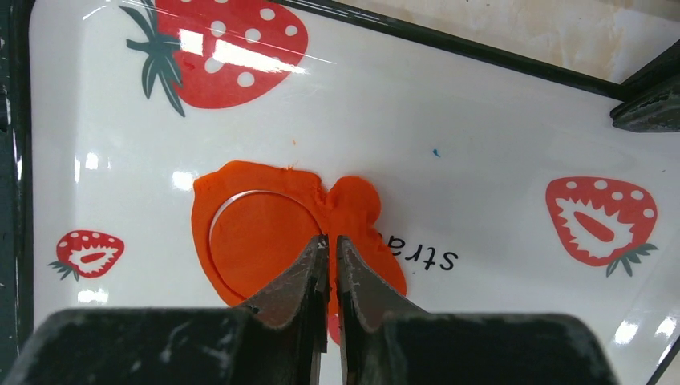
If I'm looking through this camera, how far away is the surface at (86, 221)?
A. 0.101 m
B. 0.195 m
B
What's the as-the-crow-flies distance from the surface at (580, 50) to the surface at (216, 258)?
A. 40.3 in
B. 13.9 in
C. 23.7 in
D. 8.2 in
D
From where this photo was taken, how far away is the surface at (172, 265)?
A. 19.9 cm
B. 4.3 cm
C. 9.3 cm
A
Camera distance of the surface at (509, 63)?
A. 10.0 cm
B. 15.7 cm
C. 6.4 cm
B
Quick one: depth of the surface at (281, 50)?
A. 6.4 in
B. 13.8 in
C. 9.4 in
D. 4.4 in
A
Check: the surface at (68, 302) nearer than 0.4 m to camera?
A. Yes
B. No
A
